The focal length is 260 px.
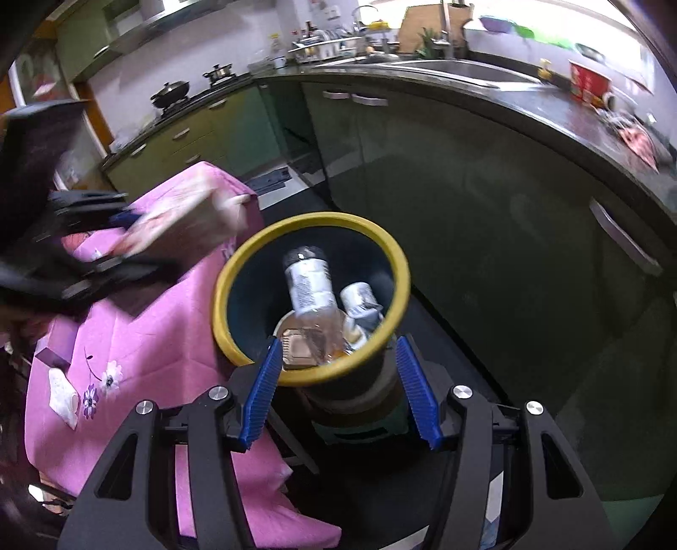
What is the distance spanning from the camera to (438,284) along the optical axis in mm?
748

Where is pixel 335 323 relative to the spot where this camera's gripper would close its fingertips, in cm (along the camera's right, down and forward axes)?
(-0.1, 2.0, 19.8)

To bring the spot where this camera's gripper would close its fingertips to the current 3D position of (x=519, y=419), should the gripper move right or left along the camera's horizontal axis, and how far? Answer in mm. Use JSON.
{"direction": "right", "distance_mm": 60}

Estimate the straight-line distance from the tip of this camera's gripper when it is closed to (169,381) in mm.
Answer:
172

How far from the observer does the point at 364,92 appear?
540mm

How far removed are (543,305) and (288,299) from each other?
466 mm

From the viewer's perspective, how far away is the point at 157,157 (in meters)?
1.38

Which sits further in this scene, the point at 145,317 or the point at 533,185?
the point at 533,185

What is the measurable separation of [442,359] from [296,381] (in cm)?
73.5

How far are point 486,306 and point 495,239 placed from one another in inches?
7.86

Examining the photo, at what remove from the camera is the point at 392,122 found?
52.7 centimetres

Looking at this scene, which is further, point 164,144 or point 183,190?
point 164,144

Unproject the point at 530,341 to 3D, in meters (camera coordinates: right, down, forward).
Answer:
(0.428, 0.137, 0.446)

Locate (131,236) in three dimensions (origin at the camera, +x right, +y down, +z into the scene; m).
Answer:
(-0.137, -0.029, 0.133)

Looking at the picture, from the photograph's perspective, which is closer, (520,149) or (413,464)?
(520,149)

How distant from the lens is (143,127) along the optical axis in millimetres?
1377

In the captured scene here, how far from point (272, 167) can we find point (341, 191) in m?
1.05

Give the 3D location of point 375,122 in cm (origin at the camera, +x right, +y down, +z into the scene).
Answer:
(10.3, -40.7, 58.5)

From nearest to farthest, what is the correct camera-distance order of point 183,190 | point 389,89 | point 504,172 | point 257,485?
point 183,190
point 257,485
point 504,172
point 389,89

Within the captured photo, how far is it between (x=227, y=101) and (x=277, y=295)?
67.39 inches

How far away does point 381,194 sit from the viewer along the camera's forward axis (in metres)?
0.79

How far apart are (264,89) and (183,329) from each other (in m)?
1.67

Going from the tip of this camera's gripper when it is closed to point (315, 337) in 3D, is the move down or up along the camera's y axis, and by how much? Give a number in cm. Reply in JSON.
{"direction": "down", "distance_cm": 4.2}

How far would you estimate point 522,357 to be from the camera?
0.49 meters

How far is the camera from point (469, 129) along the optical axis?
344mm

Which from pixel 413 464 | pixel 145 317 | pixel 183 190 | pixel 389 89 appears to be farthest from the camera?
pixel 413 464

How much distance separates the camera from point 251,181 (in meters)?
1.90
